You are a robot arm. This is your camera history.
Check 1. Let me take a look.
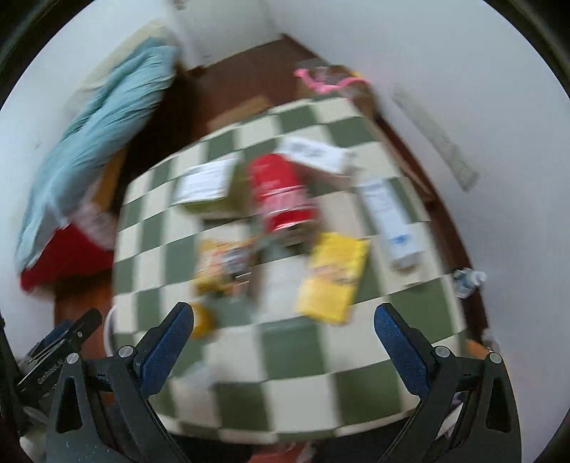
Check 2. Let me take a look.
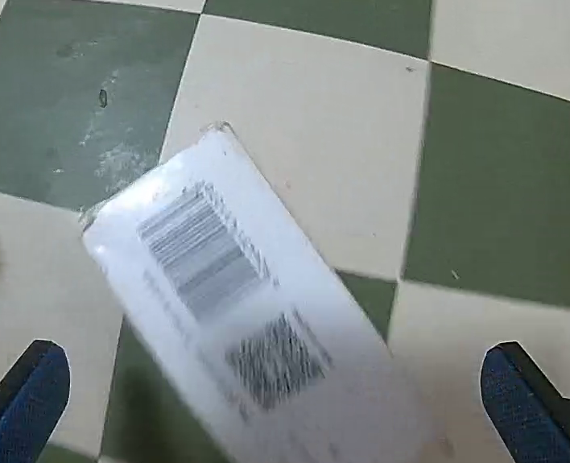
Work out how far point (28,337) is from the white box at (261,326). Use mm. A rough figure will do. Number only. 82
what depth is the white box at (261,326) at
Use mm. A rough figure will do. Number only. 111
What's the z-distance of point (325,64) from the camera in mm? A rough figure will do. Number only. 154
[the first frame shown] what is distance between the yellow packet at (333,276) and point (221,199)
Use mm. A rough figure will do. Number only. 165
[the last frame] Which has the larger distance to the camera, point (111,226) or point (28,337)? point (28,337)
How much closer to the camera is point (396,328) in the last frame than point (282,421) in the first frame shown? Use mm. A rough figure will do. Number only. 54
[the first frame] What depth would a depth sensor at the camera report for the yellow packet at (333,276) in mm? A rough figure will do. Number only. 239
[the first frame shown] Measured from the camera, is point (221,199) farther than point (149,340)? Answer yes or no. Yes.
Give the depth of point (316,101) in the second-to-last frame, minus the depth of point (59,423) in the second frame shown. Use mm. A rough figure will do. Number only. 236
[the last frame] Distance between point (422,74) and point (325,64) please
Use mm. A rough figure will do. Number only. 33
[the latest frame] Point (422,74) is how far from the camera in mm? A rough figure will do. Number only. 155
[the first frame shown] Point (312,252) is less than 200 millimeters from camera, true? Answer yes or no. No.
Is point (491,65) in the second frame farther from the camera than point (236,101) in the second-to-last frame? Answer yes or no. No.
